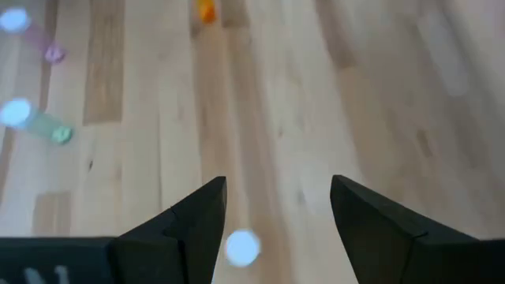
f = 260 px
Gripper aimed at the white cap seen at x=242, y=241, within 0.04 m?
No.
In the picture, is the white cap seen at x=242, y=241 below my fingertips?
Yes.
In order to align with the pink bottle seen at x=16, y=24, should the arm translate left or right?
left
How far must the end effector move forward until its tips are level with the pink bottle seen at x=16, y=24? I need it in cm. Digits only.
21.3
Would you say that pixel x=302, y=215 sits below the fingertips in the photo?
Yes.
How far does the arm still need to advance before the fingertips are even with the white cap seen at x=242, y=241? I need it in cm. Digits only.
6.0
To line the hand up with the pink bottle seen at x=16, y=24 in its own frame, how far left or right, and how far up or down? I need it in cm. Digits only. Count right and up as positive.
[-27.8, 8.1]
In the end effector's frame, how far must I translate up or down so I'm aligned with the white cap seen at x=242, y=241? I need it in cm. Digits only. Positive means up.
-8.2
